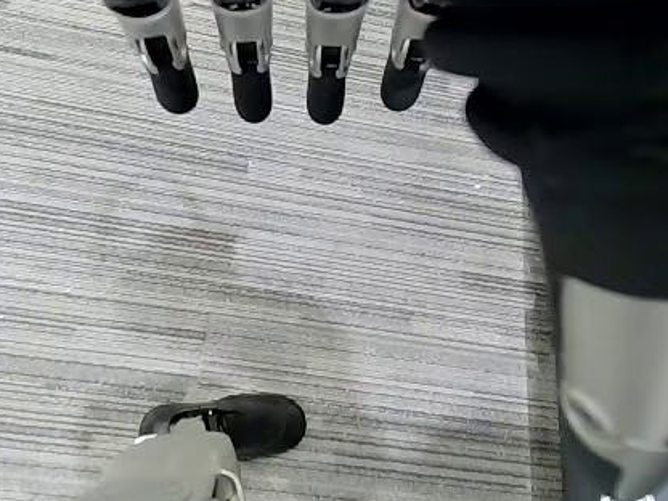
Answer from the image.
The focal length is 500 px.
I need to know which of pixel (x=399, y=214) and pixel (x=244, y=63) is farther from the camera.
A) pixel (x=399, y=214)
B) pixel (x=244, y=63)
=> A) pixel (x=399, y=214)
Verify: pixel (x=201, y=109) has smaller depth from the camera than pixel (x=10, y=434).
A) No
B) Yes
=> A) No
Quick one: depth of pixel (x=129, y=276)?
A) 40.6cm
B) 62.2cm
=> B) 62.2cm
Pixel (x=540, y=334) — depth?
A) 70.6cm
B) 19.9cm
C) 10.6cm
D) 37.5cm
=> A) 70.6cm
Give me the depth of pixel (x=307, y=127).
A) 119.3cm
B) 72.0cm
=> B) 72.0cm
